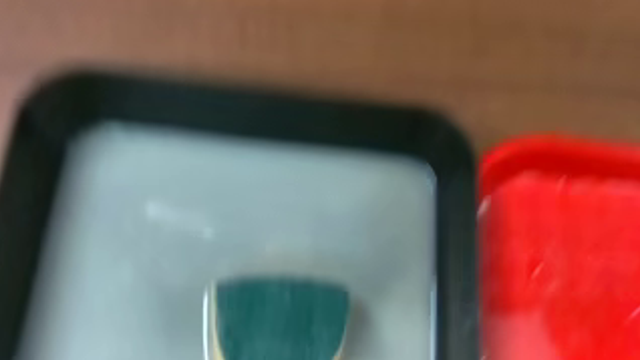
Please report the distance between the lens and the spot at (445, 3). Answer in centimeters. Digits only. 35.5
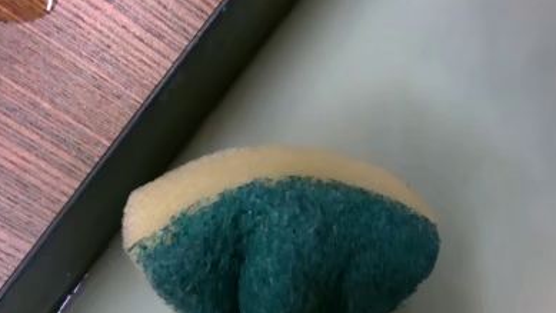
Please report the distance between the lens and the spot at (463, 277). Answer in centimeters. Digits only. 13.8
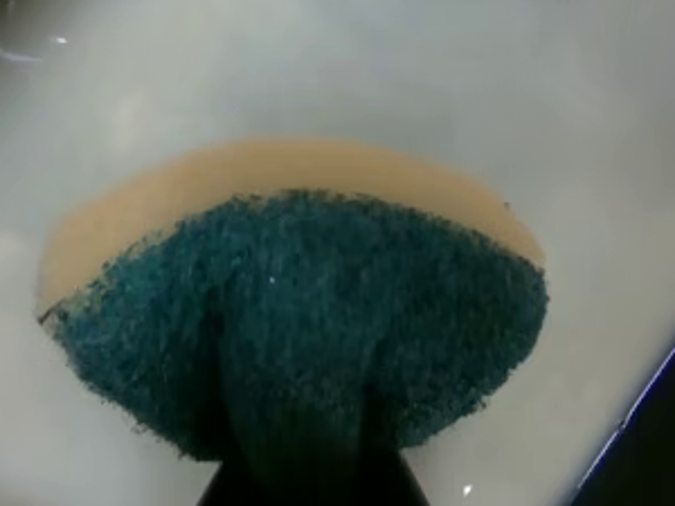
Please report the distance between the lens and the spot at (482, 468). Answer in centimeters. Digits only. 17.7
